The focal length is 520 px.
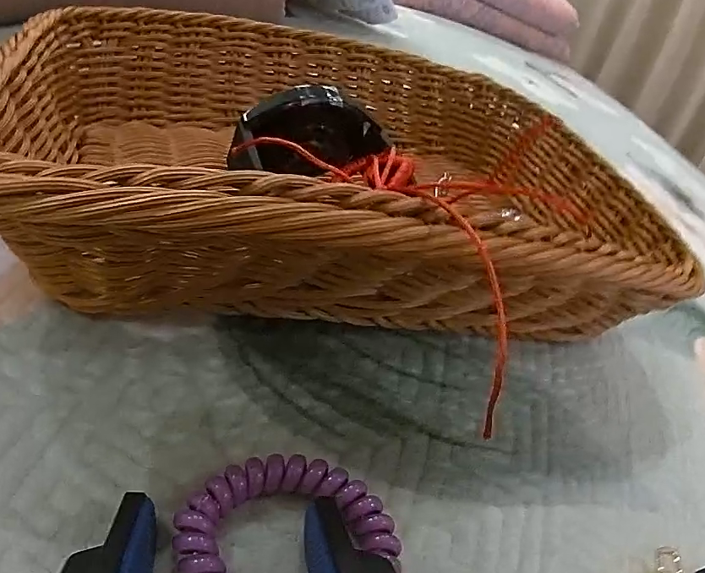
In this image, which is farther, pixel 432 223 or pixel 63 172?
pixel 432 223

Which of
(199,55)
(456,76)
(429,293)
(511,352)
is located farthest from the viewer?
(456,76)

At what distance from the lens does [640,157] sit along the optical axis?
2.372 feet

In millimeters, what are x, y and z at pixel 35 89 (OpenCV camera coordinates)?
(-113, -81, 162)

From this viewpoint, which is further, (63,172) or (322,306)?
(322,306)

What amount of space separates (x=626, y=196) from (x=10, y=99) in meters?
0.272

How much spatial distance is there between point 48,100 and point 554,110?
2.215 ft

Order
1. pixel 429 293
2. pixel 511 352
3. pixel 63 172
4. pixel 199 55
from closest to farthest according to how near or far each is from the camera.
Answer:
pixel 63 172
pixel 429 293
pixel 511 352
pixel 199 55

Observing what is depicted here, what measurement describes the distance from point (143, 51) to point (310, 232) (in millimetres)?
183

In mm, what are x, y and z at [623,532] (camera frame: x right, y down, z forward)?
(105, 82, 159)

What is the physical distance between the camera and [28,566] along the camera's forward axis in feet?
0.287

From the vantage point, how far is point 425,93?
0.291 m

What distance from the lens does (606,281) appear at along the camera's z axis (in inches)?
6.11

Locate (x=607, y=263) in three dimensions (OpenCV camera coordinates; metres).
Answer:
(0.082, -0.010, 0.153)

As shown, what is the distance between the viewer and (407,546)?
12.7 cm

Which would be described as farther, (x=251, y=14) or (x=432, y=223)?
(x=251, y=14)

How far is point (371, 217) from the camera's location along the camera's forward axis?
11.8 cm

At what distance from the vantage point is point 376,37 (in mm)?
622

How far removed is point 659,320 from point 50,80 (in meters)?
0.353

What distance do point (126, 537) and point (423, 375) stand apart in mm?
114

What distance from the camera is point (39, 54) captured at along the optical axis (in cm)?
16.9

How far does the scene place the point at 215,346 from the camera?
15.6 cm

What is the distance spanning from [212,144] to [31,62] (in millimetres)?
95
